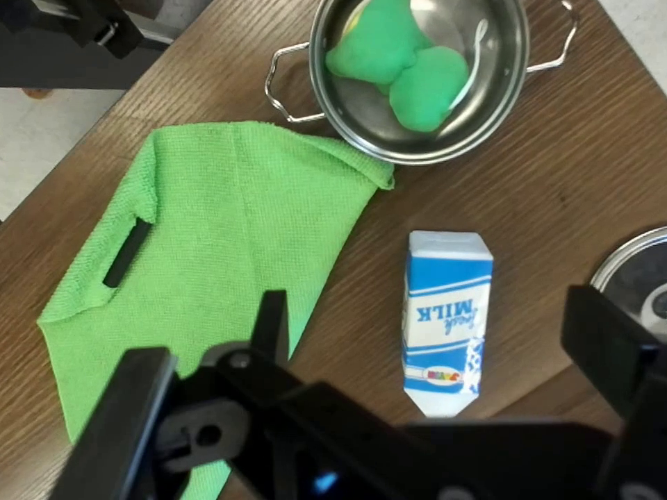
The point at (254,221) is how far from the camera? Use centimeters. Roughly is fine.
Around 29 centimeters

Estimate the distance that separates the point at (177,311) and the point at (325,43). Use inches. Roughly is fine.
Around 7 inches

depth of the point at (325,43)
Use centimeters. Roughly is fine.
Around 24 centimeters

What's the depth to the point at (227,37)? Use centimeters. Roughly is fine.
Around 27 centimeters

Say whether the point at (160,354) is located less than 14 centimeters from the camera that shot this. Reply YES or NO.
YES

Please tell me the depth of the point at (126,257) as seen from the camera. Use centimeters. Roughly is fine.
Around 30 centimeters

